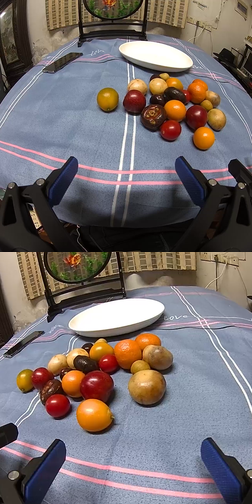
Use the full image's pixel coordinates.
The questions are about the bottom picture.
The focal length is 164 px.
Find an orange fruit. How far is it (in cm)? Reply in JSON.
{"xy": [94, 415], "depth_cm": 16.2}
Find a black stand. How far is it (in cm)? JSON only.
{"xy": [80, 272], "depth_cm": 52.5}
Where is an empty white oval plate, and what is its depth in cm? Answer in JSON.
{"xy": [117, 316], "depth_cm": 43.2}
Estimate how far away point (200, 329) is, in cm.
31.5
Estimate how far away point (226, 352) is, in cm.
25.1
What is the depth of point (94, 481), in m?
0.12
